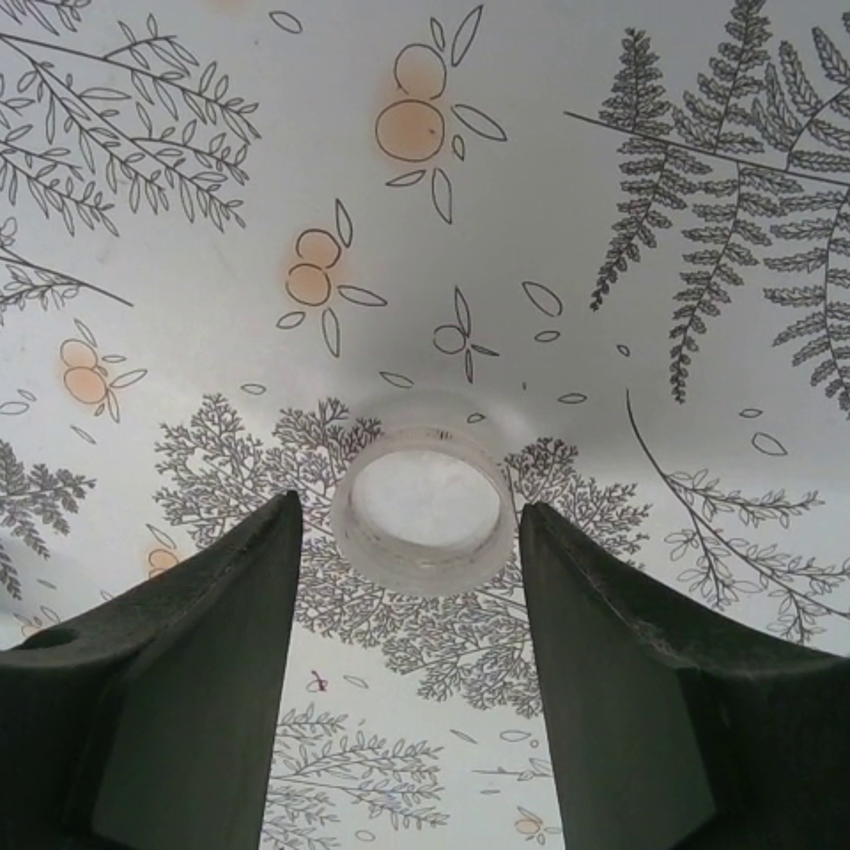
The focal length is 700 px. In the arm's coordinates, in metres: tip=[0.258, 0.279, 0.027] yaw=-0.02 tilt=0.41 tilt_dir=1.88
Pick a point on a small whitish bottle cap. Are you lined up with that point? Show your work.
Small whitish bottle cap: pixel (422, 502)
Spot straight below the gripper: (420, 472)
Gap right in the image ~ 0.000 m
Gap up in the image ~ -0.008 m
Image right, in the arm's axes = (cos(yaw), sin(yaw)) = (cos(-0.02), sin(-0.02)) = (1.000, -0.020)
Image up, in the arm's axes = (-sin(yaw), cos(yaw)) = (0.020, 1.000)
Move = gap right * image right + gap up * image up = 0.000 * (1.000, -0.020) + (-0.008) * (0.020, 1.000) = (0.000, -0.008) m
Target = tip + move = (0.258, 0.279) + (0.000, -0.008) = (0.258, 0.271) m
Length of the move = sqrt(0.000**2 + (-0.008)**2) = 0.008 m
Lined up (within 0.02 m)? 0.008 < 0.02, so yes
